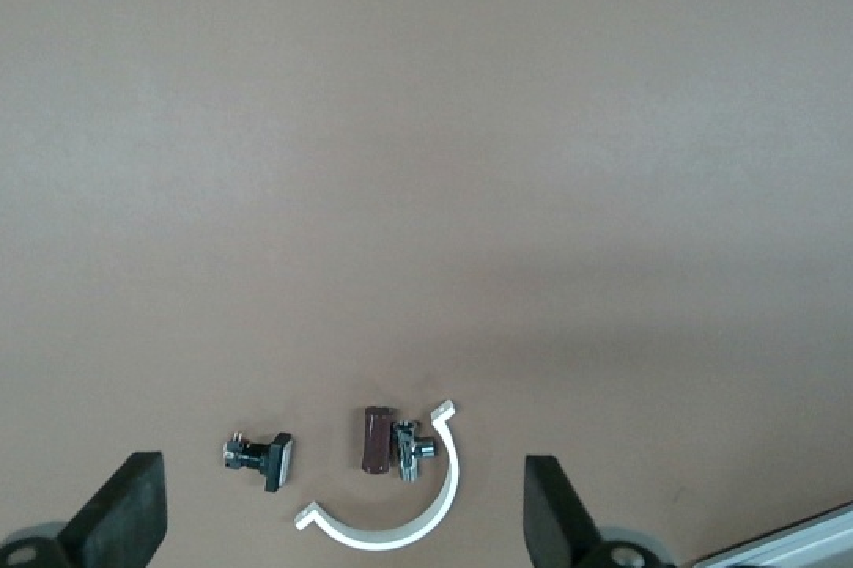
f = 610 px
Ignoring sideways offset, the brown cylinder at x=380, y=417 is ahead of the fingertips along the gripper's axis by 0.424 m.
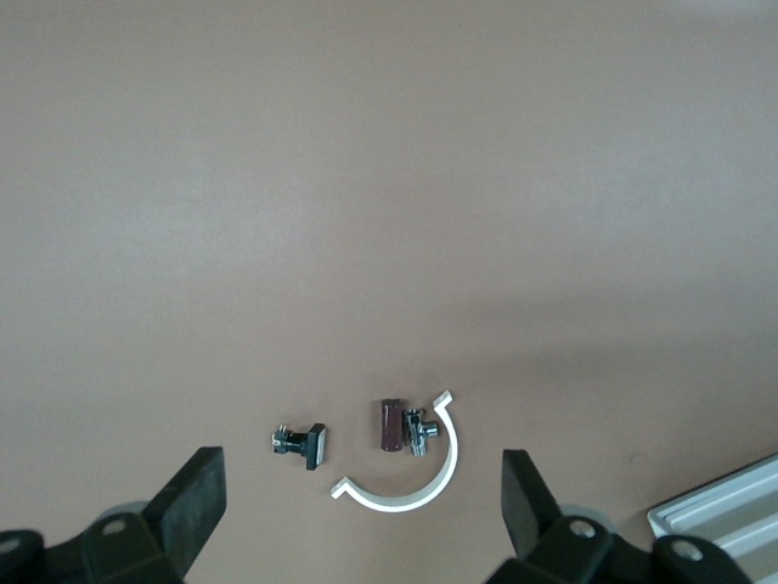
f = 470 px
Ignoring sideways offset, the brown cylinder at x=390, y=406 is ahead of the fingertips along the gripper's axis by 0.416 m.
